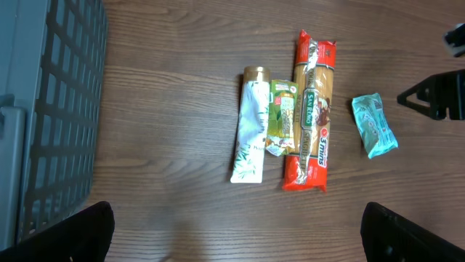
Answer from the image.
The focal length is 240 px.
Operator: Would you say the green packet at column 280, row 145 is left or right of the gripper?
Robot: Pretty sure it's right.
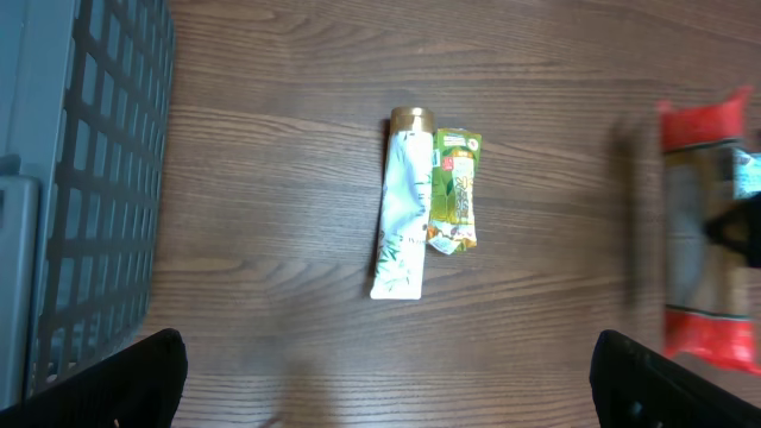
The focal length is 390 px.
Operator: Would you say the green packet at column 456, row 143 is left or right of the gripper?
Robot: Pretty sure it's right.
